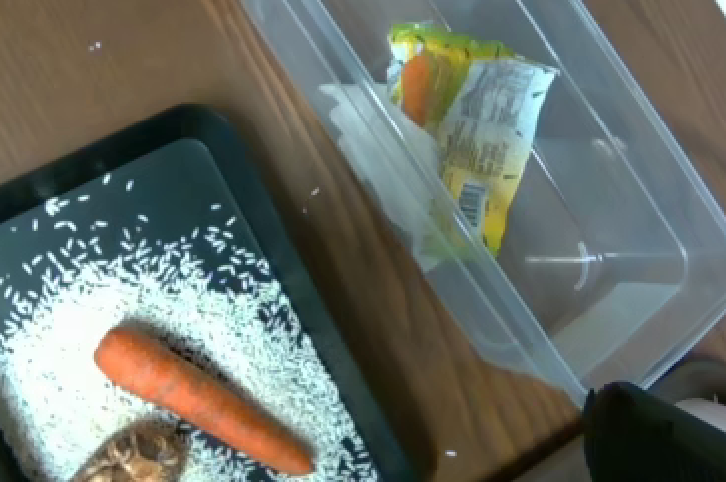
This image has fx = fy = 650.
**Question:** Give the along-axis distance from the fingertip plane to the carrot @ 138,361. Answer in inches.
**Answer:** Approximately 7.4 inches.

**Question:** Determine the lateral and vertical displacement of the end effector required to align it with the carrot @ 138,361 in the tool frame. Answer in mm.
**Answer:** The gripper should go 73 millimeters to the left and 152 millimeters down.

